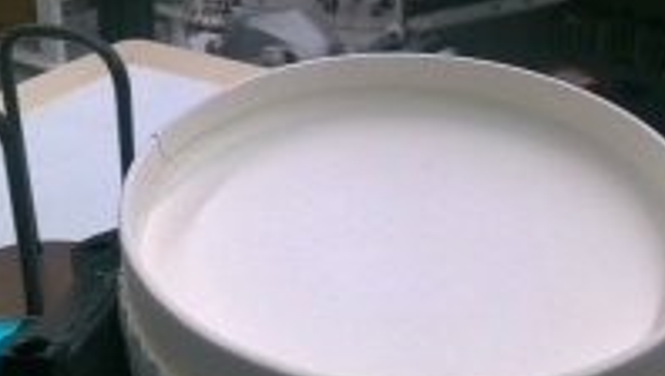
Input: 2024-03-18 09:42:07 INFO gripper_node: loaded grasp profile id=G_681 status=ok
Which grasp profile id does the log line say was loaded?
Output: G_681
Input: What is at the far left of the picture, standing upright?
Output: A dark, curved bar or handle
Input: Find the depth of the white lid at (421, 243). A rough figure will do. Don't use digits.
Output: three inches
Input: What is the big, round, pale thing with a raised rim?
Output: It looks like a round white lid or shallow container.
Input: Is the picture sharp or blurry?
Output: The picture is rather soft and blurry, with little fine detail.
